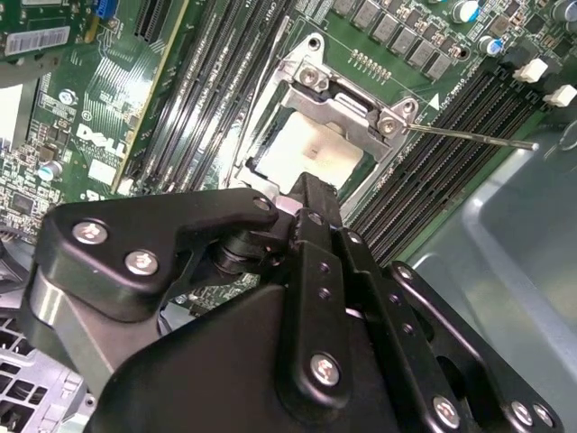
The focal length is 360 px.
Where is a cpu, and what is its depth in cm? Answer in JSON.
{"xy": [303, 149], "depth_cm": 18.3}
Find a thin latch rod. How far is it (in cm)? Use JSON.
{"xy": [469, 136], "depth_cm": 13.7}
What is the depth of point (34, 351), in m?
0.241
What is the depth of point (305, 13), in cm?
15.8
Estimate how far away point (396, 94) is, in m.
0.176
